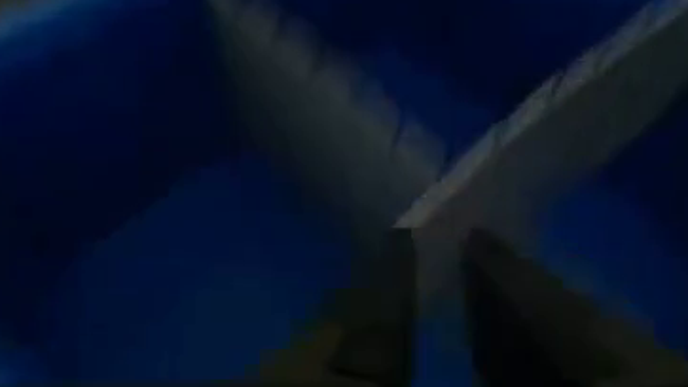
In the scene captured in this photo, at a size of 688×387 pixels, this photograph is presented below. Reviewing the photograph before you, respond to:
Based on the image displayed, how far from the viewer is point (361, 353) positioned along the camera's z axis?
0.211 feet

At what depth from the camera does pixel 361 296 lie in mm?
78

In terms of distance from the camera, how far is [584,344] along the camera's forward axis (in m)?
0.064

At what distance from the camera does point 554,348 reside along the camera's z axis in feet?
0.214

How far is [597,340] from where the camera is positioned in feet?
0.214

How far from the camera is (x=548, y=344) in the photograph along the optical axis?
66 mm

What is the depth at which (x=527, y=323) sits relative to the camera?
71 millimetres

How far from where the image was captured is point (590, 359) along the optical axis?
0.202ft
